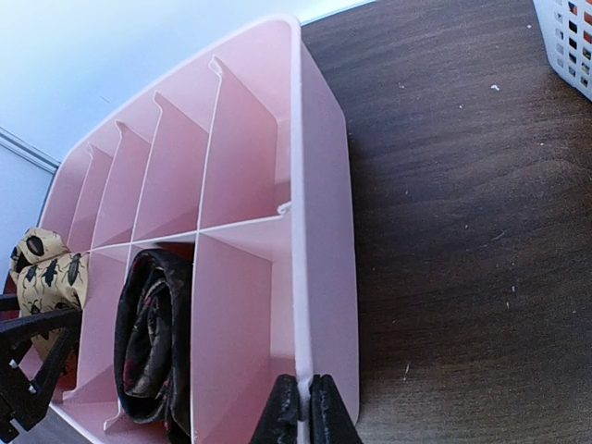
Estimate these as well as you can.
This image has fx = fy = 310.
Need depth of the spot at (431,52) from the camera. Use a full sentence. The spot at (431,52) appears at a camera distance of 0.209m.
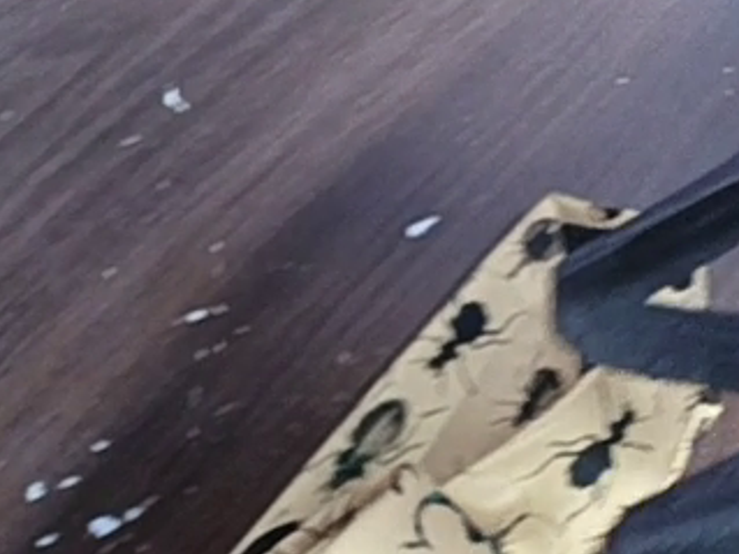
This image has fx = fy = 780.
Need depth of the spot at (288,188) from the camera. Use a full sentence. The spot at (288,188) appears at a camera distance of 0.186m.
